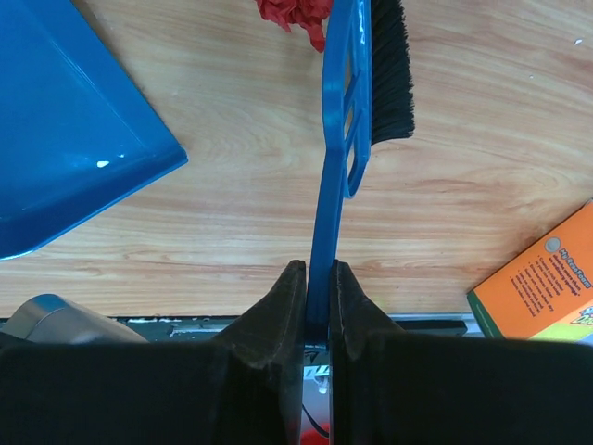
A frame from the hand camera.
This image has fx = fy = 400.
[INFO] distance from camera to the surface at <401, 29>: 6.6 inches
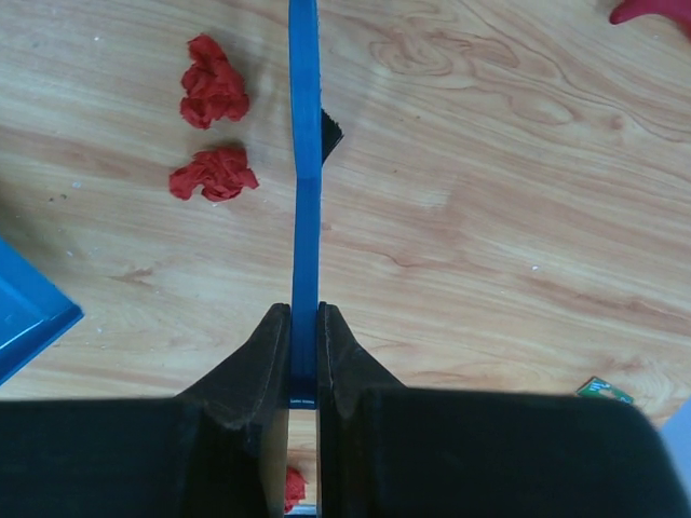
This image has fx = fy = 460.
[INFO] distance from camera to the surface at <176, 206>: 9.4 inches
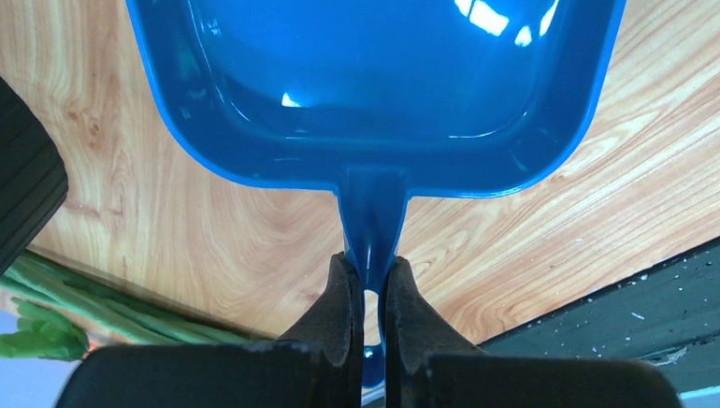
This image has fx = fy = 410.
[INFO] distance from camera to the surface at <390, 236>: 4.8 inches
